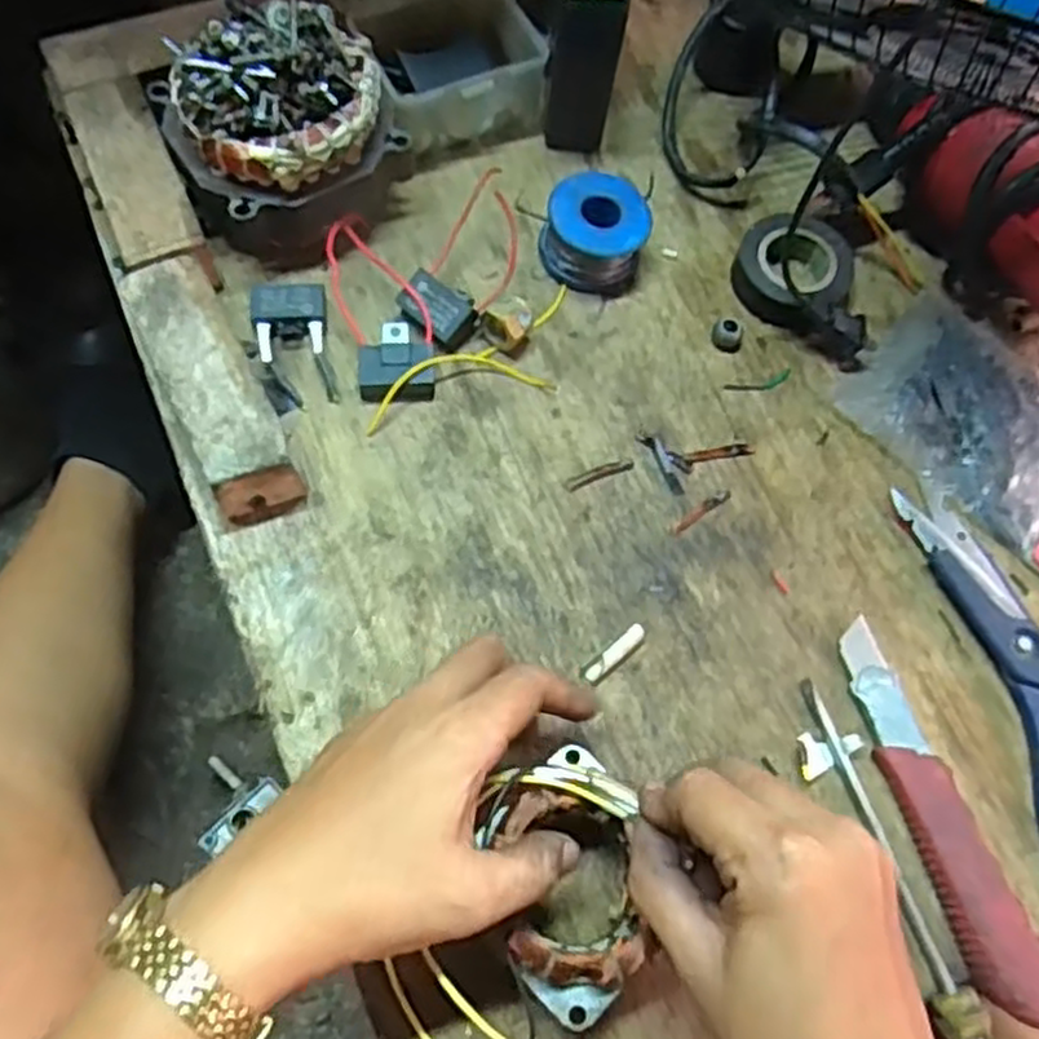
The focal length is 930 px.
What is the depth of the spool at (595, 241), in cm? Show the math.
Edges: (597, 170), (597, 295)
Real size ≈ 6.6 cm
Size in pixels = 295 - 170 = 125 px
Distance = focal length × real size / size in pixels = 930 × 6.6 / 125 = 49.1 cm
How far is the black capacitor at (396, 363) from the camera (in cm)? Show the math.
Edges: (399, 321), (399, 400)
Real size ≈ 3.9 cm
Size in pixels = 400 - 321 = 79 px
Distance = focal length × real size / size in pixels = 930 × 3.9 / 79 = 45.9 cm
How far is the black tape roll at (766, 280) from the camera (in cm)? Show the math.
Edges: (730, 272), (854, 272)
Real size ≈ 6.6 cm
Size in pixels = 854 - 730 = 124 px
Distance = focal length × real size / size in pixels = 930 × 6.6 / 124 = 49.5 cm
